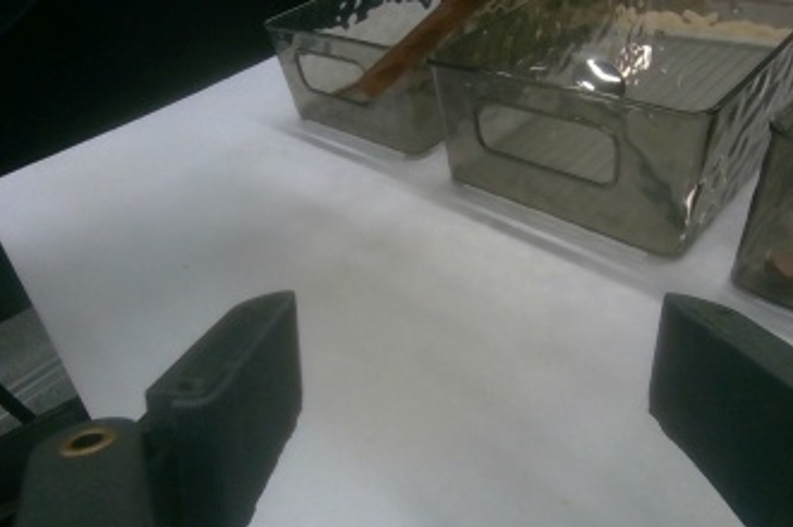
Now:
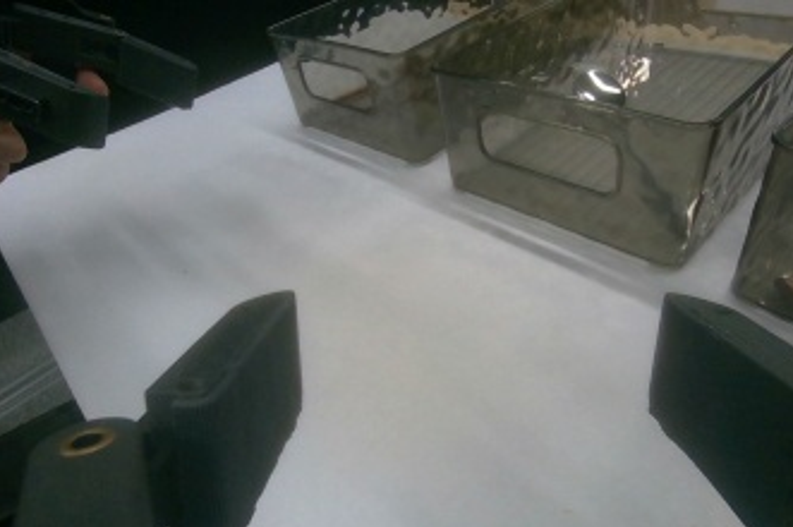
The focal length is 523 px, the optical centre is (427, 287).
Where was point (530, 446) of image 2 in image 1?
[529, 438]
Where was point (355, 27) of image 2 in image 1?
[353, 19]
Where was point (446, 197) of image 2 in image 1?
[445, 190]
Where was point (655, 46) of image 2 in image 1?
[656, 34]
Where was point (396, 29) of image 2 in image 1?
[394, 20]
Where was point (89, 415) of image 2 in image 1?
[93, 413]
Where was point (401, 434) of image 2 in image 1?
[401, 427]
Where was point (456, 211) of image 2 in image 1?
[455, 204]
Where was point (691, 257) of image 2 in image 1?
[690, 247]
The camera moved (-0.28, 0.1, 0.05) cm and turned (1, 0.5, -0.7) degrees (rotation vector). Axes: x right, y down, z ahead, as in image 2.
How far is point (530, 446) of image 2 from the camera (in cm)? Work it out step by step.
Match in image 1: (529, 438)
Lens distortion: small
Corrected for the turn = (529, 438) rotated by (-1, -0.5, 0.7) degrees = (523, 449)
Disparity in x = 523 − 530 = -7 px, too small to triangulate
Estimated depth ≈ 19.7 cm
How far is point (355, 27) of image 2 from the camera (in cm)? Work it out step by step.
Match in image 1: (353, 19)
Lens distortion: small
Corrected for the turn = (353, 19) rotated by (-1, -0.5, 0.7) degrees = (352, 29)
Disparity in x = 352 − 355 = -3 px, too small to triangulate
Estimated depth ≈ 45.0 cm
